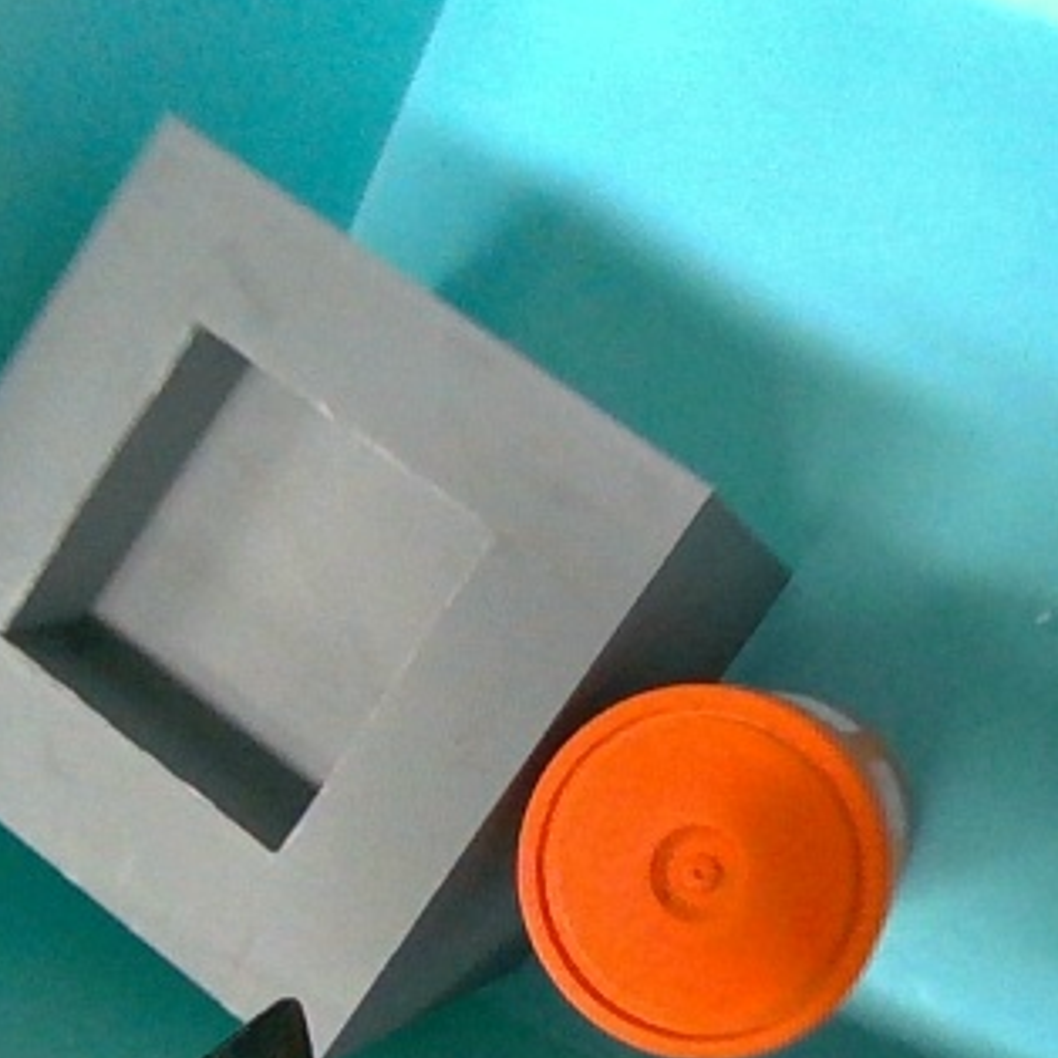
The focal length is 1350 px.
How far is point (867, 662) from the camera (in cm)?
23.8
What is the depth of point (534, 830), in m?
0.166
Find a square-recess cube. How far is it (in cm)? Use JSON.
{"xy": [271, 567], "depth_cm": 18.9}
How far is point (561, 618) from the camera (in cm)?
16.7
